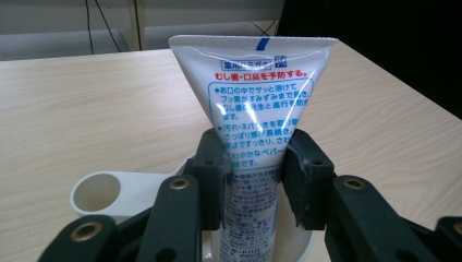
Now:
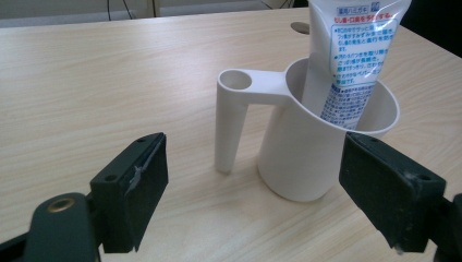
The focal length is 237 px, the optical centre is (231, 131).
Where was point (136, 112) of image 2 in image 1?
[44, 180]
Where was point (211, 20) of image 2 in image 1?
[167, 56]
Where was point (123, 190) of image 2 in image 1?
on the gripper
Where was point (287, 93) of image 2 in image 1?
hidden
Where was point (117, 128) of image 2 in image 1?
[11, 203]
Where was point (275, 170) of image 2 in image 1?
out of view
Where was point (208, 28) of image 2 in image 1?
[161, 67]
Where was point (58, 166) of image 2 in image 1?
out of view
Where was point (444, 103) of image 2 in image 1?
[410, 157]
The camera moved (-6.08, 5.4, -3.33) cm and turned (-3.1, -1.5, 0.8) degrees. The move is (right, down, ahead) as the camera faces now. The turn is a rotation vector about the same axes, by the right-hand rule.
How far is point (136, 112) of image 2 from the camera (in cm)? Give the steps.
In image 1: (44, 180)
Lens distortion: small
Corrected for the turn = (44, 180) rotated by (3.1, 1.5, -0.8) degrees = (56, 168)
Shift in x = 56 - 136 = -80 px
Pixels from centre = 56 - 231 = -175 px
Depth = (focal length * move right - pixels from centre * move ahead) / shift = (237 * (-6.08) - (-175) * (-3.33)) / (-80) = (-1440.96 - 582.75) / (-80) = -2023.71 / (-80) = 25.3 cm
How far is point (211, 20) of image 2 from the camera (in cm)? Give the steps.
In image 1: (167, 56)
Lens distortion: small
Corrected for the turn = (167, 56) rotated by (3.1, 1.5, -0.8) degrees = (171, 43)
Shift in x = 171 - 211 = -40 px
Pixels from centre = 171 - 231 = -60 px
Depth = (focal length * move right - pixels from centre * move ahead) / shift = (237 * (-6.08) - (-60) * (-3.33)) / (-40) = (-1440.96 - 199.8) / (-40) = -1640.76 / (-40) = 41.0 cm
